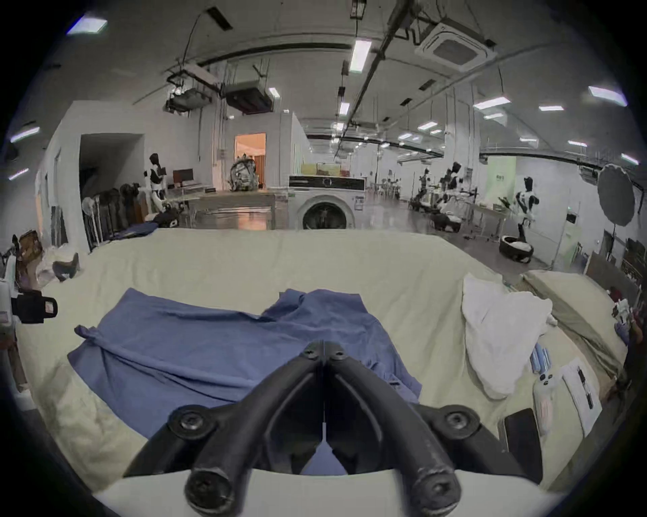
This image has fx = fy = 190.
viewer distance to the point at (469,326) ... 1.0 feet
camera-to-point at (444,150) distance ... 16.6 feet
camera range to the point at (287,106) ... 19.0 feet
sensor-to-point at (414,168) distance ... 20.4 feet
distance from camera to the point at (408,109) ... 18.4 feet
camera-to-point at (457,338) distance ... 1.0 feet
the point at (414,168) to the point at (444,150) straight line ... 4.6 feet
